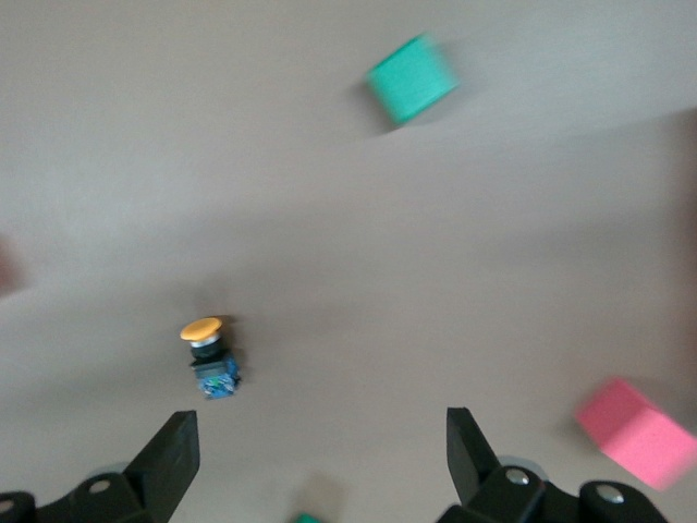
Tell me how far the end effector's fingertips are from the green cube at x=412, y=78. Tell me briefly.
The Euclidean distance from the gripper fingertips to the green cube at x=412, y=78 is 0.267 m.
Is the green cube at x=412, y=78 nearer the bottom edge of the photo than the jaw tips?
No.
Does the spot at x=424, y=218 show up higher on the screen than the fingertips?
Yes.
